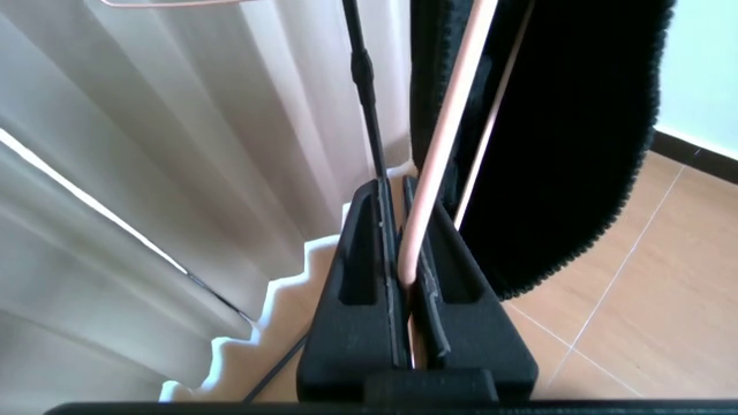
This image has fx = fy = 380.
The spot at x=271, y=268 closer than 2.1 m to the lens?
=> yep
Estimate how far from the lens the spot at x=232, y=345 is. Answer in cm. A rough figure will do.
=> The spot at x=232, y=345 sits about 118 cm away.
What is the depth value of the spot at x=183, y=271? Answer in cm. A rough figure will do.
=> 85 cm or so.
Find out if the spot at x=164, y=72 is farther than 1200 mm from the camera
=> nope
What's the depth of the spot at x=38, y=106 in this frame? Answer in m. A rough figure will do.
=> 0.50 m or so.
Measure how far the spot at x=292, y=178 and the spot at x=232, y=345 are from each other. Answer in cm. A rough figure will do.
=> The distance is about 60 cm.
